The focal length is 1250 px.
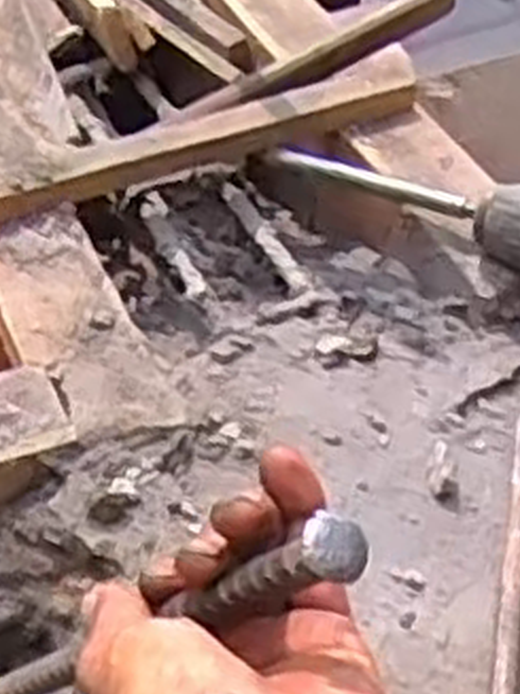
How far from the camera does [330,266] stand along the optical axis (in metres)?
0.867

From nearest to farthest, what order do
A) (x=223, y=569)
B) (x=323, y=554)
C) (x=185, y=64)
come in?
1. (x=323, y=554)
2. (x=223, y=569)
3. (x=185, y=64)

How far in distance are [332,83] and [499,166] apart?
0.262 m

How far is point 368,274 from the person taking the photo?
846mm

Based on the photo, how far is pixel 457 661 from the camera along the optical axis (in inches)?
23.99

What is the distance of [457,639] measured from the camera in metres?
0.617

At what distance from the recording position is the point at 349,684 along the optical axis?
0.341 m

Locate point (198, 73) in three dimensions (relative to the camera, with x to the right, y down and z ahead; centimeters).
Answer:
(-4.7, -20.9, 94.3)

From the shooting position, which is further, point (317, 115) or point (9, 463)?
point (317, 115)

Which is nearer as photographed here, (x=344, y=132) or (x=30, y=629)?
(x=30, y=629)

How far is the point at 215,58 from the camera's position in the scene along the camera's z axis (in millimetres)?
946

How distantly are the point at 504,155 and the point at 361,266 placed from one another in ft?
0.936

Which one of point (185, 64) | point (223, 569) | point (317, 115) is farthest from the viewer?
point (185, 64)

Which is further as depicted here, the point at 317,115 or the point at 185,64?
the point at 185,64

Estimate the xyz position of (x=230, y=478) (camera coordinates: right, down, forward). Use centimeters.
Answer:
(-1.6, 7.1, 68.5)

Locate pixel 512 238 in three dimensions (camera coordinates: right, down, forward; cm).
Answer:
(15.2, -6.5, 74.7)

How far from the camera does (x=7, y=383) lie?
700 mm

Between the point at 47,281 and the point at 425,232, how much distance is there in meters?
0.243

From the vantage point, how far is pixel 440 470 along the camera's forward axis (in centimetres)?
68.5

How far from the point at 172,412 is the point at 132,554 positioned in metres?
0.089

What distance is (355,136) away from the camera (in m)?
0.881

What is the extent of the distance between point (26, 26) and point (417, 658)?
0.617 meters

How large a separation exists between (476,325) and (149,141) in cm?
25.9
